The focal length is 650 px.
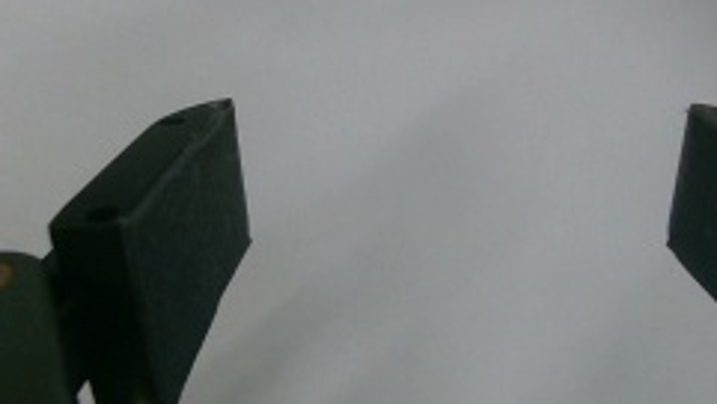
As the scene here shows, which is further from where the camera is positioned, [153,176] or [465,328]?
[465,328]

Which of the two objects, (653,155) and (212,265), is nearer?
(212,265)

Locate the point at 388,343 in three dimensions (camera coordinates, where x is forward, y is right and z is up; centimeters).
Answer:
(15.3, 0.7, -3.3)

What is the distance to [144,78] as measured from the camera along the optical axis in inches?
6.70

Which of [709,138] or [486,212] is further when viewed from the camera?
[486,212]

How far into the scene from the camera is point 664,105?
0.194 meters

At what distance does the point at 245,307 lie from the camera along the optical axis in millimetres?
151

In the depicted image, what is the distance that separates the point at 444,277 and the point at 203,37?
0.300 ft

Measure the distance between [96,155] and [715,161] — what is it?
134mm

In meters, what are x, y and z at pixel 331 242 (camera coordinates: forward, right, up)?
(0.160, -0.006, -0.010)

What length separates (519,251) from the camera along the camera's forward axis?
0.547ft

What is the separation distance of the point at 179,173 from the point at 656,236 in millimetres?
139

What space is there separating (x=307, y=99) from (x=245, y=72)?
0.72 inches

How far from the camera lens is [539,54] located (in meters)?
0.194

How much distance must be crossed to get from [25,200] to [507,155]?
120 mm

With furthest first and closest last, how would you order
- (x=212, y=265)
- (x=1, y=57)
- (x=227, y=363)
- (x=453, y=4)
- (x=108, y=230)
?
(x=453, y=4) → (x=1, y=57) → (x=227, y=363) → (x=212, y=265) → (x=108, y=230)

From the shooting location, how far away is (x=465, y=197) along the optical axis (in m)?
0.170

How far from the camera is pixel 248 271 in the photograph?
0.154m

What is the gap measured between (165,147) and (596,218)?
4.90 inches

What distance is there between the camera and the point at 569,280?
16.5cm

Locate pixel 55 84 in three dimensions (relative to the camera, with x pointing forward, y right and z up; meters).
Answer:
(0.166, -0.075, 0.029)

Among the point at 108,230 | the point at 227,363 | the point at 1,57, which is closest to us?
the point at 108,230

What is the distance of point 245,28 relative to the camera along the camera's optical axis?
0.594 feet
